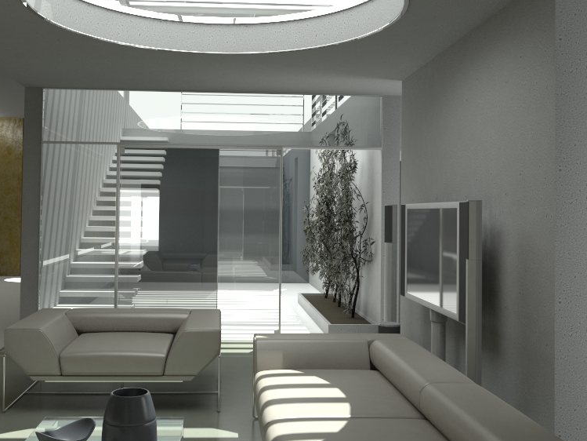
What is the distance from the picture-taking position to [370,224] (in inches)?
326

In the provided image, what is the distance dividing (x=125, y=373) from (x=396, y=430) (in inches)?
89.2

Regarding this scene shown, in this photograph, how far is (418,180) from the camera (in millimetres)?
6293

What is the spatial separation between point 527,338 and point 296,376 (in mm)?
1346

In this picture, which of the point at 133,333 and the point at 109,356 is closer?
the point at 109,356

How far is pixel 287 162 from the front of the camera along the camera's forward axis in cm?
1376

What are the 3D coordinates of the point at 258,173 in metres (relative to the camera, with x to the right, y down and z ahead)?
(-0.38, -0.51, 7.54)

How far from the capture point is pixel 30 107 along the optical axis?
7.31 m

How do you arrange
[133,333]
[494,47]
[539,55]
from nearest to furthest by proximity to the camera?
[539,55] → [494,47] → [133,333]

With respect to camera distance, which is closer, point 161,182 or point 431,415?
point 431,415

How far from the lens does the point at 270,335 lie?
4.59m

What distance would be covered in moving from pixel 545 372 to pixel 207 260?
14.1 ft

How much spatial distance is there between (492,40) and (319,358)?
2.36 metres

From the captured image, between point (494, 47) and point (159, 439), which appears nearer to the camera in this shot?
point (159, 439)

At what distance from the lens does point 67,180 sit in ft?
24.2

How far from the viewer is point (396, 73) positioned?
6.52m

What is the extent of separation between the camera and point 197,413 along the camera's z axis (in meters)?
4.78

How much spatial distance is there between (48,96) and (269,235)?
2.81m

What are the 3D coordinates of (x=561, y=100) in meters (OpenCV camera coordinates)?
(1.43, -0.64, 3.77)

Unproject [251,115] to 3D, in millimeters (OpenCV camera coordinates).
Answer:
(-456, -1147, 7568)

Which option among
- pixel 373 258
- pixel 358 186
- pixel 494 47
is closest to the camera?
pixel 494 47

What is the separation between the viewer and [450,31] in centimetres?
503

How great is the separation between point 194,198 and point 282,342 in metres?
3.33
